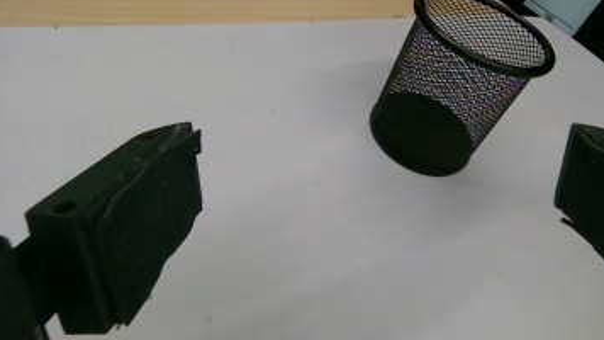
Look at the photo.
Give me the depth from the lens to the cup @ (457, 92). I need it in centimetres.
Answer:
~21.1 cm.
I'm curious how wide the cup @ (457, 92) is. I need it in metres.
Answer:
~0.076 m.
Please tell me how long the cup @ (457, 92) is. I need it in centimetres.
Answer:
~12.7 cm.
